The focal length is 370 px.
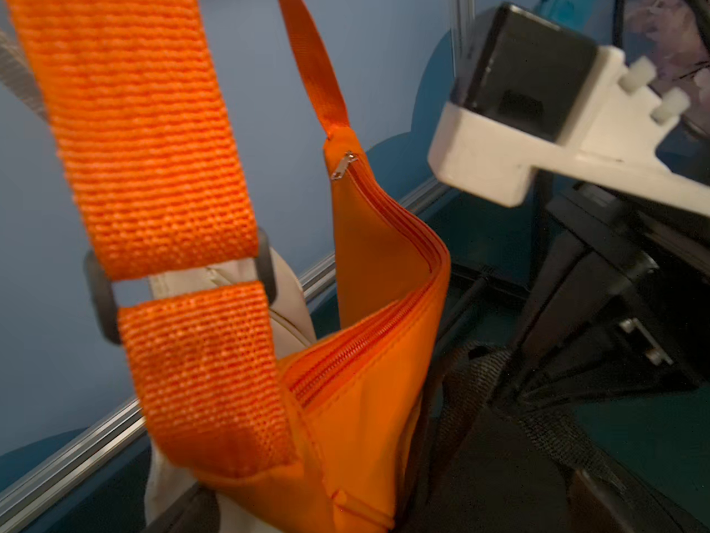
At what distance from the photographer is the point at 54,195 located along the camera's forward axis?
1.272 feet

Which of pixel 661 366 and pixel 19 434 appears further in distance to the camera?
pixel 19 434

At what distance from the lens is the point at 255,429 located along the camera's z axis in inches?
3.08

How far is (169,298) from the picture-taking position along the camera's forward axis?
7.0 centimetres

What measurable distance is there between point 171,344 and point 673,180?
0.136 meters

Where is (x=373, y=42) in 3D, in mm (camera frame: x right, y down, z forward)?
(32, -334, 600)

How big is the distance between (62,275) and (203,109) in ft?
1.430

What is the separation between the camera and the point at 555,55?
9.3cm

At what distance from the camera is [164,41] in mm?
63

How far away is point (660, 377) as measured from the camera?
118mm

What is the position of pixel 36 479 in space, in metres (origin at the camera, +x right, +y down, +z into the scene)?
(-0.319, 0.200, 0.407)

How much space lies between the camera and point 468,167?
0.111 meters

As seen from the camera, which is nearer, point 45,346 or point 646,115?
point 646,115

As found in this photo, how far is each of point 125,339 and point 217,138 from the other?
3.6 centimetres

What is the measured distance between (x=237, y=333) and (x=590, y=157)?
0.335 ft

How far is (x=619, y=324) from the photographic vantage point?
0.417 ft

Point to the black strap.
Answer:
[469, 386]

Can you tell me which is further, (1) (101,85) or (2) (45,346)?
(2) (45,346)
